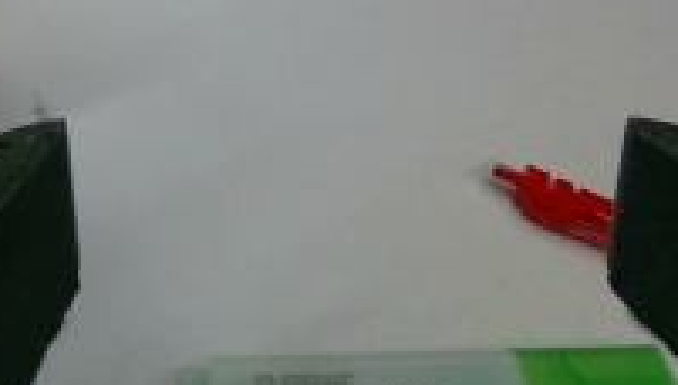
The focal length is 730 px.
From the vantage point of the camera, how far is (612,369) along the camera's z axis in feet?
0.629

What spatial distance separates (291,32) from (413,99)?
0.177 ft

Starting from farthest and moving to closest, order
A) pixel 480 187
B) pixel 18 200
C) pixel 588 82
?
pixel 588 82
pixel 480 187
pixel 18 200

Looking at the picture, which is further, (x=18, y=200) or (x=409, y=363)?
(x=409, y=363)

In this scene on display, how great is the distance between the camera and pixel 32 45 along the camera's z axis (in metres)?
0.246

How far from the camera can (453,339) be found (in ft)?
0.676

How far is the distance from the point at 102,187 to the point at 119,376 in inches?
2.34

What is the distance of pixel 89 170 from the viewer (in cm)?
21.8

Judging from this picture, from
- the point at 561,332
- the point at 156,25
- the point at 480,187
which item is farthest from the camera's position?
the point at 156,25

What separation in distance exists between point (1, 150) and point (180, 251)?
0.403ft

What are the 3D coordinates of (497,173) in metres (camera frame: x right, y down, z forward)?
(0.050, -0.006, 0.240)

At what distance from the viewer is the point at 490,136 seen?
260 millimetres

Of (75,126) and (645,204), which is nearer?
(645,204)

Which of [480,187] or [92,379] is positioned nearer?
[92,379]

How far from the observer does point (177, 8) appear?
274 mm

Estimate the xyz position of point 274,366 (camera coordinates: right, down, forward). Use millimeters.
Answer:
(-16, 41, 178)

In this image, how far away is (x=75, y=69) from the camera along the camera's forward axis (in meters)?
0.243

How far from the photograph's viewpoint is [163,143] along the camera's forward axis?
0.753 feet

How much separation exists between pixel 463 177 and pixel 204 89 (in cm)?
9.2

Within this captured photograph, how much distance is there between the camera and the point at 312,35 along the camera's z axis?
0.277 m

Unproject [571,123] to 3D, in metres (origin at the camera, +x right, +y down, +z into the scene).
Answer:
(0.084, -0.026, 0.272)

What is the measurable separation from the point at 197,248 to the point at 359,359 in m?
0.056

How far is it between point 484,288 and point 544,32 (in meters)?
0.136
